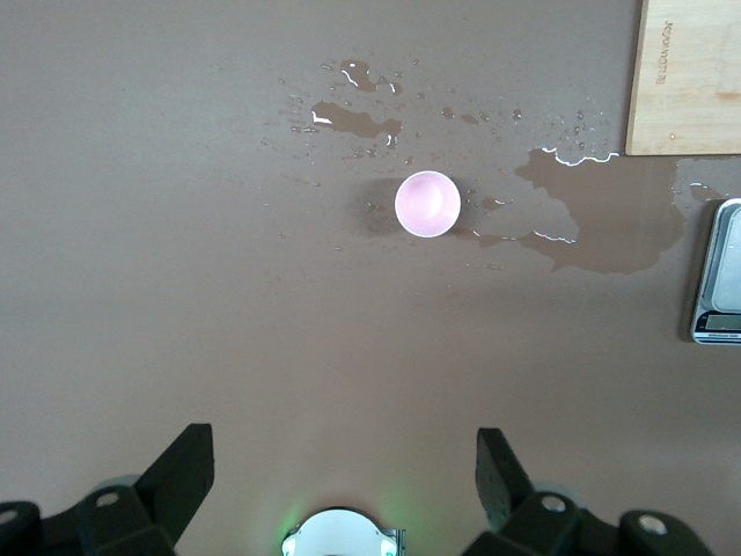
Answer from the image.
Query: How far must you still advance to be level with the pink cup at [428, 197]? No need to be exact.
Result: 41 centimeters forward.
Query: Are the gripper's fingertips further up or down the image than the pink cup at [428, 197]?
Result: In the image, the gripper's fingertips appear further down.
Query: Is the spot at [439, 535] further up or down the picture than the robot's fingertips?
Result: In the picture, the spot at [439, 535] appears further down.
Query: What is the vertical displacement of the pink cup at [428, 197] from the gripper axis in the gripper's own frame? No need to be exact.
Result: Just 13 centimeters up.
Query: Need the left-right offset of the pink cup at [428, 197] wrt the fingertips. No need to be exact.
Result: Estimate: 8 centimeters to the right.
